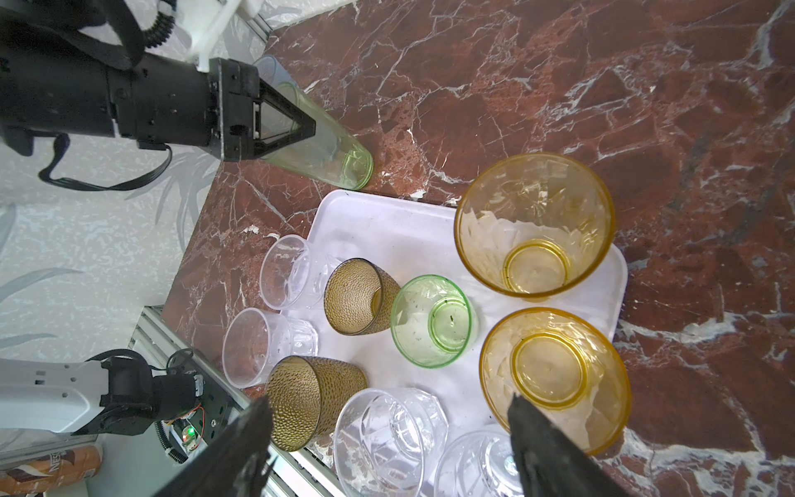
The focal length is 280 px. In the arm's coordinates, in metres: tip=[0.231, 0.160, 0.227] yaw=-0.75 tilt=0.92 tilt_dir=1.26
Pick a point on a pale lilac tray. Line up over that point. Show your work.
Pale lilac tray: at (387, 223)
Where the gripper would land: (476, 382)
Error right in the image: about -0.123 m
Error up in the image: about 0.176 m
Image right, in the arm's axes = (cos(yaw), sin(yaw)) = (cos(-0.75), sin(-0.75)) = (0.732, -0.682)
Image up, in the arm's axes = (-sin(yaw), cos(yaw)) = (0.682, 0.732)
Move = error right * image right + error up * image up = -0.123 * (0.732, -0.682) + 0.176 * (0.682, 0.732) = (0.030, 0.213) m
New position = tip + move = (0.231, 0.160) + (0.030, 0.213) = (0.261, 0.373) m
Length of the move = sqrt(0.030^2 + 0.213^2) = 0.215 m
Lined up already (within 0.02 m)? 0.215 >= 0.02, so no
